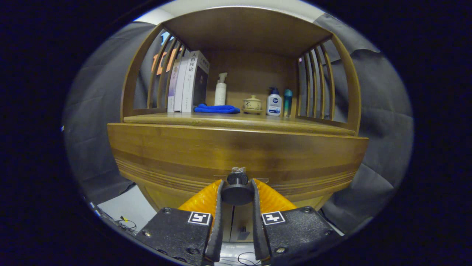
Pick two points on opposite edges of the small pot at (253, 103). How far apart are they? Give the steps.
Physical span ≈ 6.8 cm
Opposite edges: (243, 102), (261, 102)
Span in the image = 261 − 243 = 18 px
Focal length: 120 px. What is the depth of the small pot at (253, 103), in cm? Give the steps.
Depth = focal length × physical span / span in the image = 120 × 6.8 / 18 = 45.3 cm
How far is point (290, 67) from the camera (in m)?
0.448
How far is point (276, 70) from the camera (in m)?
0.456
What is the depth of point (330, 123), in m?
0.261
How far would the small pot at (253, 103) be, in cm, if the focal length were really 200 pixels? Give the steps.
Depth = focal length × physical span / span in the image = 200 × 6.8 / 18 = 75.6 cm
